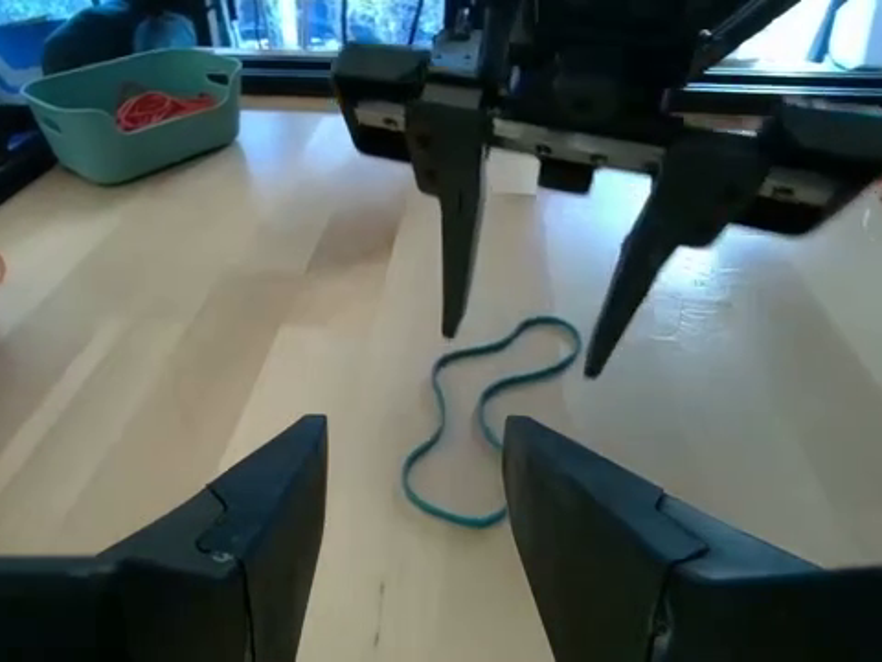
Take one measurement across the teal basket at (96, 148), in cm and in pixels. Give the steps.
True size ≈ 14.7 cm
Opposite edges: (46, 139), (240, 90)
Size in pixels = sqrt((240 - 46)^2 + (139 - 90)^2) = 200 px
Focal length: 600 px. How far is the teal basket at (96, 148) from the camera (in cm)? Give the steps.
Depth = focal length * true size / size in pixels = 600 * 14.7 / 200 = 44.1 cm
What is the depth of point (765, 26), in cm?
48.6
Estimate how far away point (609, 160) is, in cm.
19.7
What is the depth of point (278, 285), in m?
0.331
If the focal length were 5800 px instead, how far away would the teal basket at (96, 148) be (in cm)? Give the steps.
Depth = focal length * true size / size in pixels = 5800 * 14.7 / 200 = 426.3 cm
